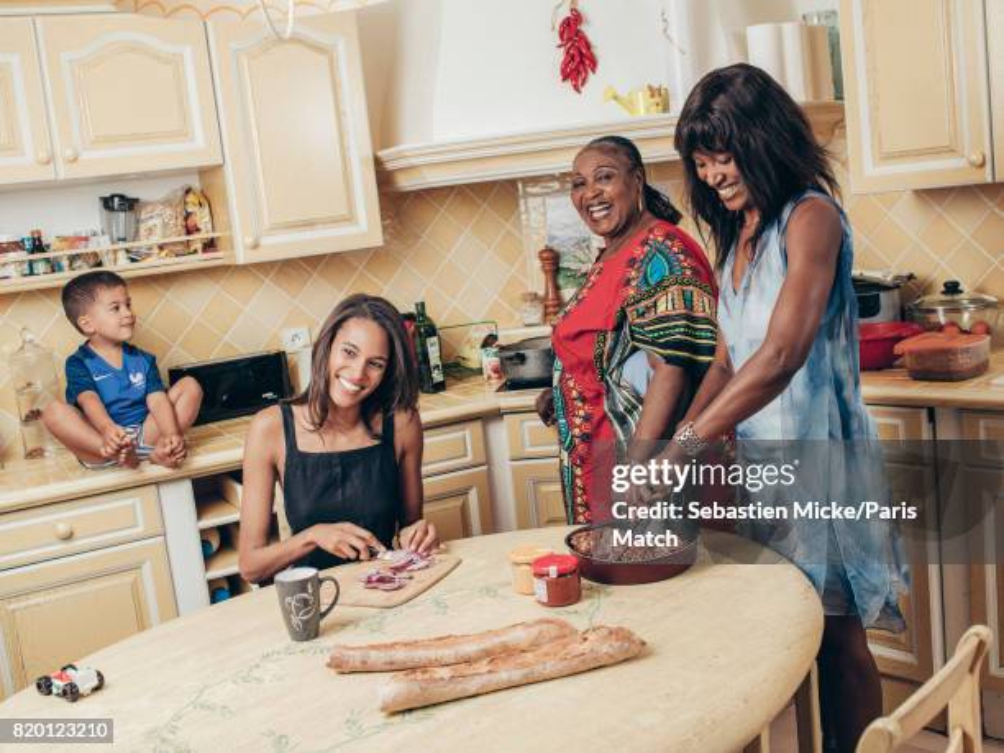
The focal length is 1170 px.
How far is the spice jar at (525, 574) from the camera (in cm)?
198.3
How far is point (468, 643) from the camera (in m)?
1.71
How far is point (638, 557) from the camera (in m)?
1.96
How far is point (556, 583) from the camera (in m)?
1.88
